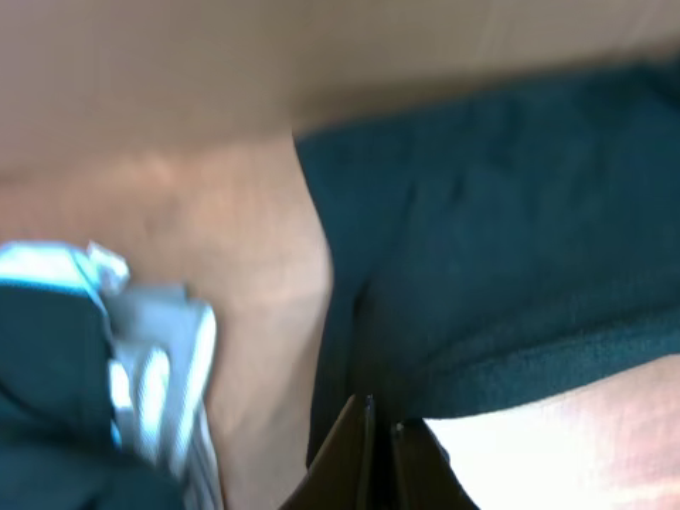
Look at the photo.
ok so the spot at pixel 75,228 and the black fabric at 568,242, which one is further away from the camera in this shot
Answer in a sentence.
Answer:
Of the spot at pixel 75,228 and the black fabric at 568,242, the camera is farther from the spot at pixel 75,228.
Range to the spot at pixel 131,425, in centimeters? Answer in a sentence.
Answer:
In this image, the depth of the spot at pixel 131,425 is roughly 31.3 centimeters.
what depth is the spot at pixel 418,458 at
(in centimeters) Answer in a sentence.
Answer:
In camera coordinates, the spot at pixel 418,458 has a depth of 6.5 centimeters.
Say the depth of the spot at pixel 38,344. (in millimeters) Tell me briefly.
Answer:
The depth of the spot at pixel 38,344 is 278 millimeters.
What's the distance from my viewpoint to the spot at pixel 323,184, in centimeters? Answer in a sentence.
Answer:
In camera coordinates, the spot at pixel 323,184 has a depth of 43.6 centimeters.
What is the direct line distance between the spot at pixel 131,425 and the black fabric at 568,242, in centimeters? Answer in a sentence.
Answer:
The spot at pixel 131,425 and the black fabric at 568,242 sit about 36.1 centimeters from each other.
